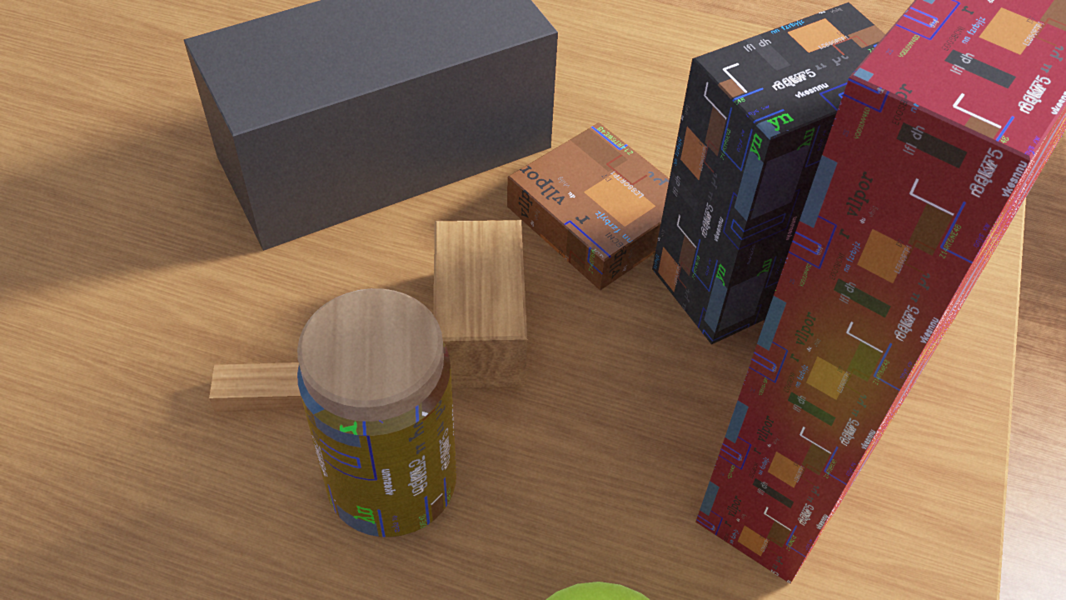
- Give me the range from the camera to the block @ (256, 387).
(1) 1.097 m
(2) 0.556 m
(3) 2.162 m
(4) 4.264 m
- 2
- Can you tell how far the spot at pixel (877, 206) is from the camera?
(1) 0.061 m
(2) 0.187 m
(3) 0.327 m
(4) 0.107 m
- 3
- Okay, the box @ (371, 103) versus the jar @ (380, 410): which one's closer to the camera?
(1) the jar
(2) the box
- 1
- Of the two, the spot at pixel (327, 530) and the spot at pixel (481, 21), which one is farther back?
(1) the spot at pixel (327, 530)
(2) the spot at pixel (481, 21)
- 2
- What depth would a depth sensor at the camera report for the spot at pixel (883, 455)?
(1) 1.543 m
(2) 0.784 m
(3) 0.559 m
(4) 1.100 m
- 3
